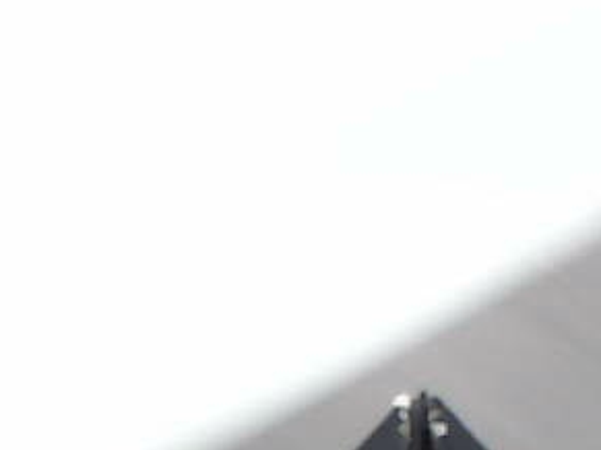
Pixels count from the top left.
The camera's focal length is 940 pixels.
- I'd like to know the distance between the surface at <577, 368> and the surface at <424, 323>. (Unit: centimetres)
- 17.2 cm
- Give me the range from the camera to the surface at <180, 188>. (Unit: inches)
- 30.4 in
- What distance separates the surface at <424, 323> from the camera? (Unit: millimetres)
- 956 mm
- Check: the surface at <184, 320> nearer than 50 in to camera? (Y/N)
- Y
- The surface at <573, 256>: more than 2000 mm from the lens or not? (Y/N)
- N
